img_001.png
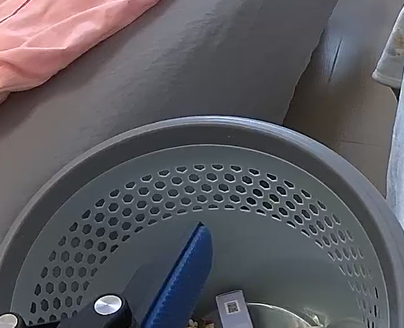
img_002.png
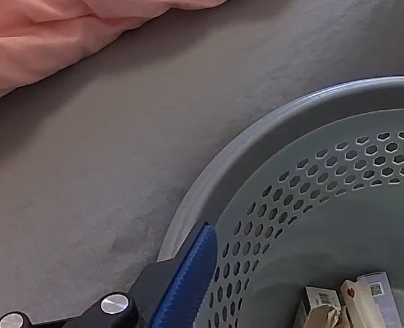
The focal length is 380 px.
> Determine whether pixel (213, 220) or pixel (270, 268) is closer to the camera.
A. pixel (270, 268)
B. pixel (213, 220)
B
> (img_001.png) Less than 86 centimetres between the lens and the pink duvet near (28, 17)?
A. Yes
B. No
A
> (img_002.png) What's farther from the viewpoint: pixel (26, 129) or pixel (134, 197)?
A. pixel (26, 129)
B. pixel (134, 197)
A
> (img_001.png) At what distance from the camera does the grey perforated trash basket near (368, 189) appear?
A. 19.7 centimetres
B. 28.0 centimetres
A
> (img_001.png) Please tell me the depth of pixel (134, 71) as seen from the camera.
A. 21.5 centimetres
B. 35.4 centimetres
B
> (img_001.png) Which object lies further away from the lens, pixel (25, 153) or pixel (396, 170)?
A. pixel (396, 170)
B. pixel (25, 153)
B
